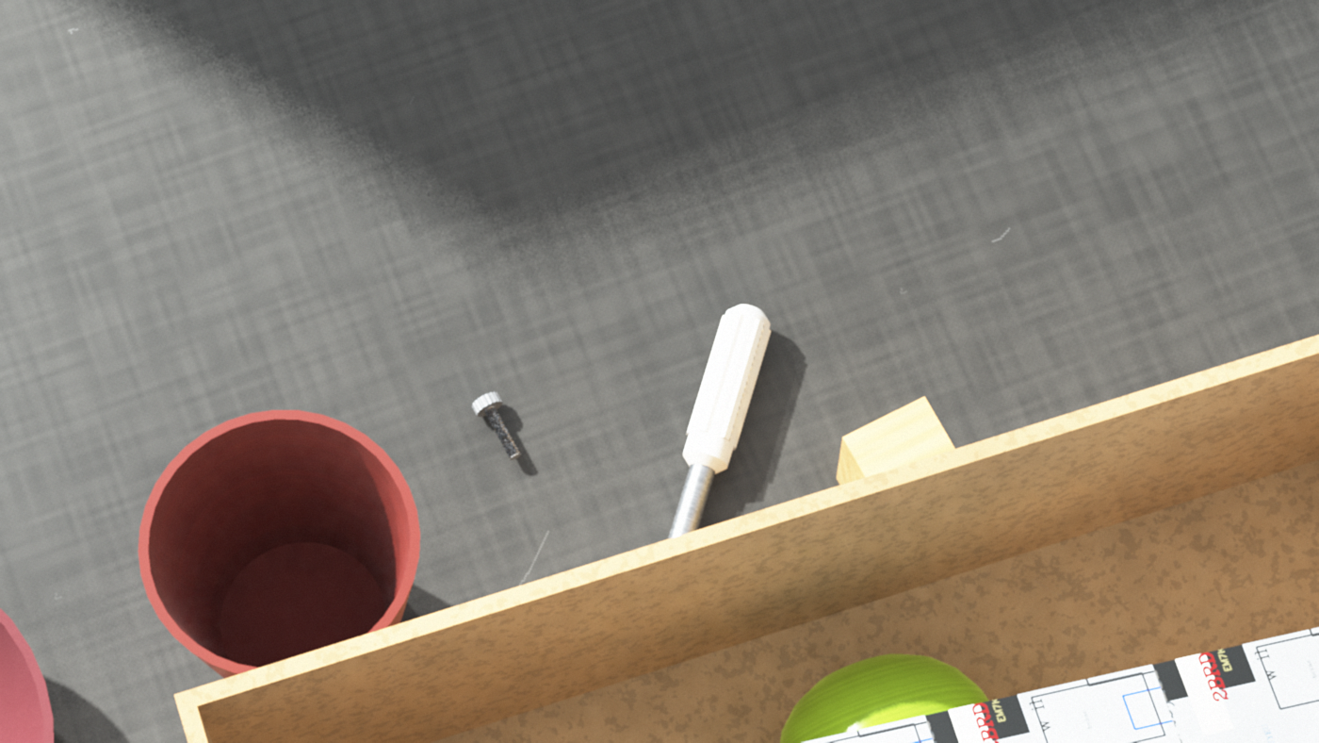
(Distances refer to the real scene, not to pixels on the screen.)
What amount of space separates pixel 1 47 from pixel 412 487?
0.215 metres

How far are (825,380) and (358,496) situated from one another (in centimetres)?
16.8

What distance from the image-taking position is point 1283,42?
1.272 meters

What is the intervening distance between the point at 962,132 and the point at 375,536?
25.1 centimetres

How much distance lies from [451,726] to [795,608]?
11.5cm

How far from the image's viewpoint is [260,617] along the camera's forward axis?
1.194 m

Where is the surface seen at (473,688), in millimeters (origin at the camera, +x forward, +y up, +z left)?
(1140, -98, 57)

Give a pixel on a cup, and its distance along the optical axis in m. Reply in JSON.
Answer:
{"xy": [278, 540], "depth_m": 1.199}

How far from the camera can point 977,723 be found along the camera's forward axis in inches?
42.77

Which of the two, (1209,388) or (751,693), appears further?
(751,693)

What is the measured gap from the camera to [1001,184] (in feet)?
4.110

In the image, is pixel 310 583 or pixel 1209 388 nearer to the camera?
pixel 1209 388

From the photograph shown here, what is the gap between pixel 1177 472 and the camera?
3.853ft

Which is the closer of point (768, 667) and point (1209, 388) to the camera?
point (1209, 388)

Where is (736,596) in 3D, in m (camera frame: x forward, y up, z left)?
(1.141, -0.069, -0.024)

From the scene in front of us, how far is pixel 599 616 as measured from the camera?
1.112m

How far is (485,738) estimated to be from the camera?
1.181 m

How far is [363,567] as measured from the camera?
1.200m
